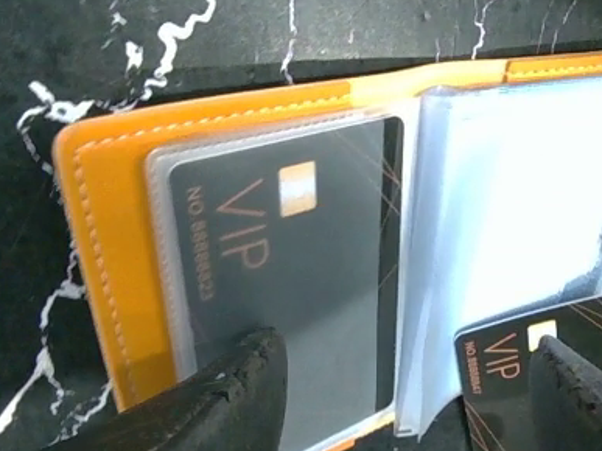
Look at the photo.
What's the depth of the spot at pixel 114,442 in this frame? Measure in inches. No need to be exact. About 3 in
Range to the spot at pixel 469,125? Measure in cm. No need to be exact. About 15 cm
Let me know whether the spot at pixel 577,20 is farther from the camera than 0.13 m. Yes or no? Yes
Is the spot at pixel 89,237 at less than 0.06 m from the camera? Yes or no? No
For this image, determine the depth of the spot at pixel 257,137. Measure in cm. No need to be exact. About 13 cm
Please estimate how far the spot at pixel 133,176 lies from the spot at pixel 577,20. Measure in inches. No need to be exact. About 4 in
